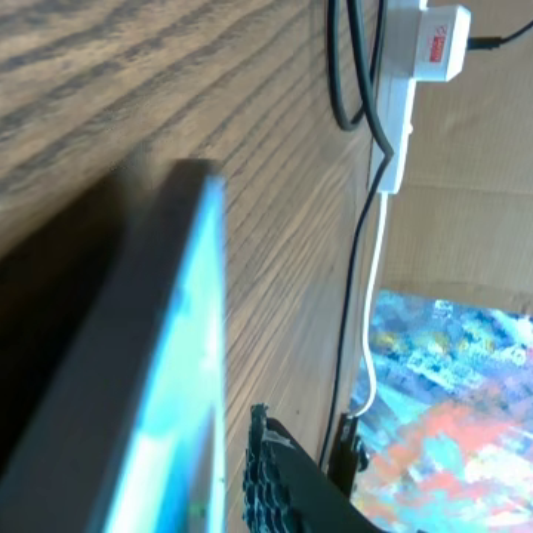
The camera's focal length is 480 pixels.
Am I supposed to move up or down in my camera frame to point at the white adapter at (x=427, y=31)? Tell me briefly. Up, toward the white adapter at (x=427, y=31).
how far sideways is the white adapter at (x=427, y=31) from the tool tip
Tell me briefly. Roughly 166mm right.
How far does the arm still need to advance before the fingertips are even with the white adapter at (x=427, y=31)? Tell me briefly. About 317mm.
